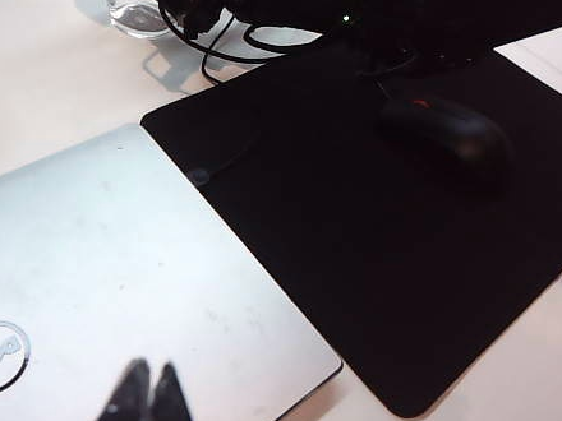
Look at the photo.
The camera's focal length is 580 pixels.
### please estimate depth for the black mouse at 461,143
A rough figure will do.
About 18 inches.

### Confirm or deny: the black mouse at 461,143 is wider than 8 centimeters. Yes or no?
No.

